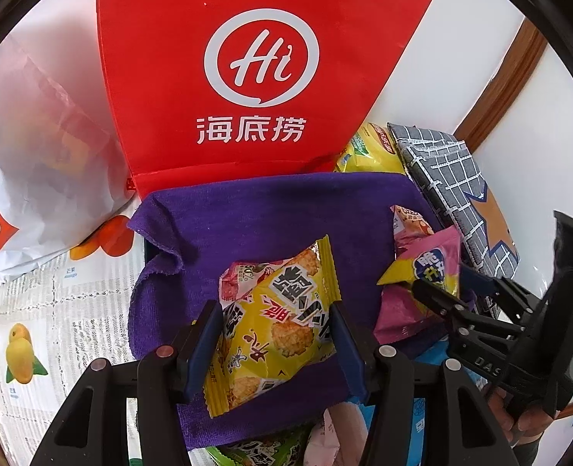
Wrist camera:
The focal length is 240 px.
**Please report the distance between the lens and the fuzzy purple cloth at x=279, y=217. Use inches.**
Close to 9.7 in.

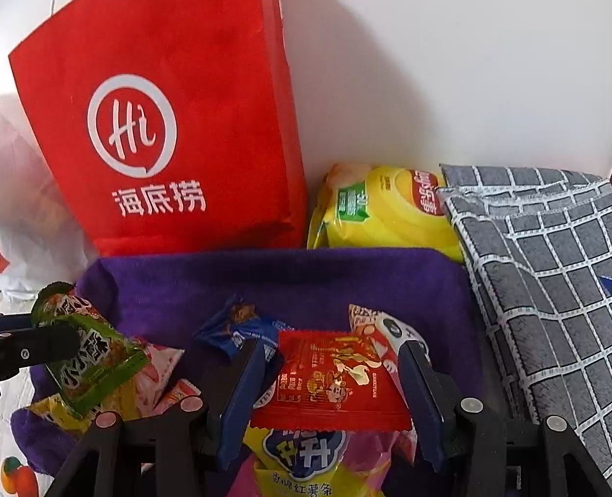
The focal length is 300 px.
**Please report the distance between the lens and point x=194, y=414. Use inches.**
Close to 2.7 in.

